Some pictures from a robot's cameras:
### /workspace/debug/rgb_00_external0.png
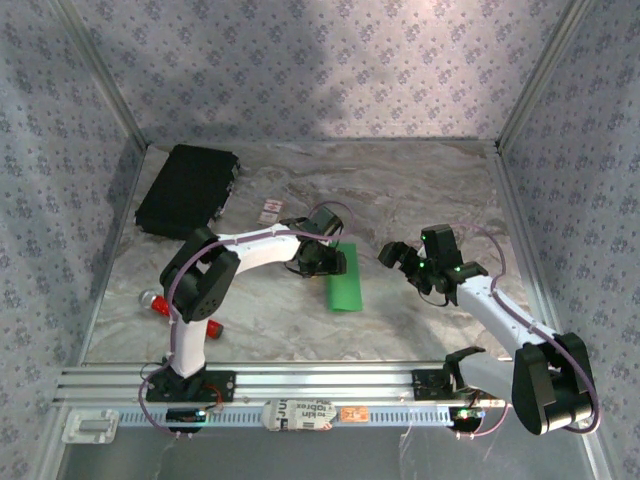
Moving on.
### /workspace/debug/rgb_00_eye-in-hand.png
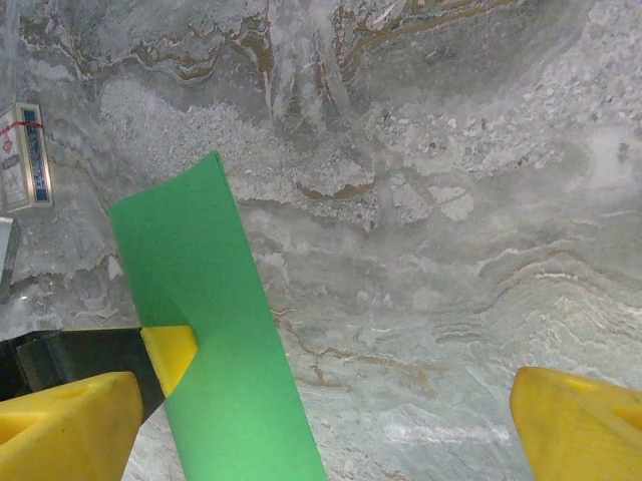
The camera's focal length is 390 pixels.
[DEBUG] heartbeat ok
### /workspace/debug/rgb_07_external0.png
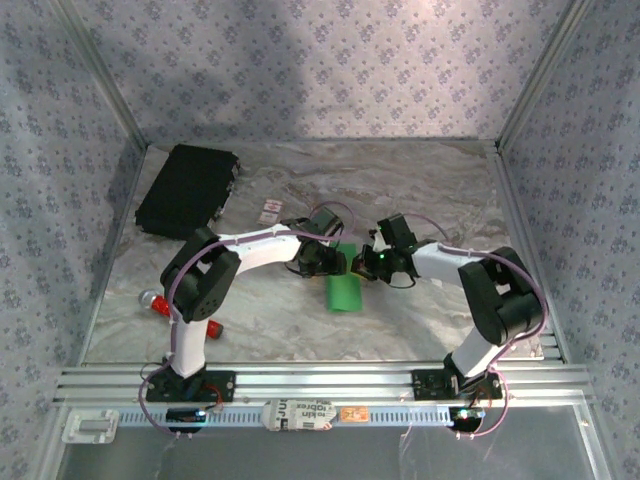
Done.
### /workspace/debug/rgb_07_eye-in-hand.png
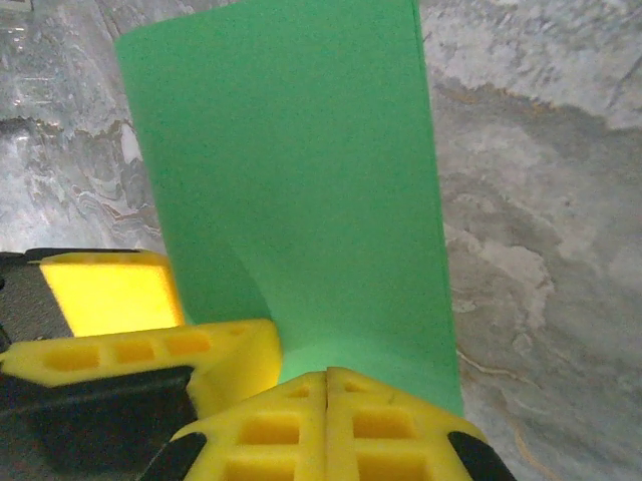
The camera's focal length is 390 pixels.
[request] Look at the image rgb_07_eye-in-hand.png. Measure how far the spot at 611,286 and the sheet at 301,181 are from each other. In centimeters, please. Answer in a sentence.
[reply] The distance from the spot at 611,286 to the sheet at 301,181 is 6.8 centimeters.
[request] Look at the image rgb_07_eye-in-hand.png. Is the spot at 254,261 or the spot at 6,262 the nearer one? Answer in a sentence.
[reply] Between the spot at 6,262 and the spot at 254,261, the nearer to the camera turns out to be the spot at 254,261.
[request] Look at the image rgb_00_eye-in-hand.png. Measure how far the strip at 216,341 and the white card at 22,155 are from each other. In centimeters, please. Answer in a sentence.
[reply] The real-world distance between the strip at 216,341 and the white card at 22,155 is approximately 25.4 centimeters.
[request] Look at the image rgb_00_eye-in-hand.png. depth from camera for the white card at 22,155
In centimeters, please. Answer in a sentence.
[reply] The depth at the white card at 22,155 is 32.9 centimeters.
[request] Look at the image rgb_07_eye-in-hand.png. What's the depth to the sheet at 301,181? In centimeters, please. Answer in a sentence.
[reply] In camera coordinates, the sheet at 301,181 has a depth of 9.9 centimeters.
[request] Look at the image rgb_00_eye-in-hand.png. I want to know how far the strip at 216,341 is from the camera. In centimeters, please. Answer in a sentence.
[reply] From where the picture was taken, the strip at 216,341 is about 22.9 centimeters away.
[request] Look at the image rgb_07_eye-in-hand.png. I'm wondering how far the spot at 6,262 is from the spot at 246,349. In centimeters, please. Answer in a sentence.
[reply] The real-world distance between the spot at 246,349 and the spot at 6,262 is approximately 9.8 centimeters.
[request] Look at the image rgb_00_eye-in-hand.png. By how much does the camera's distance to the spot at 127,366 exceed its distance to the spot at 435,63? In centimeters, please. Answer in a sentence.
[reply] Relative to the camera, the spot at 127,366 is deeper than the spot at 435,63 by 3.6 centimeters.
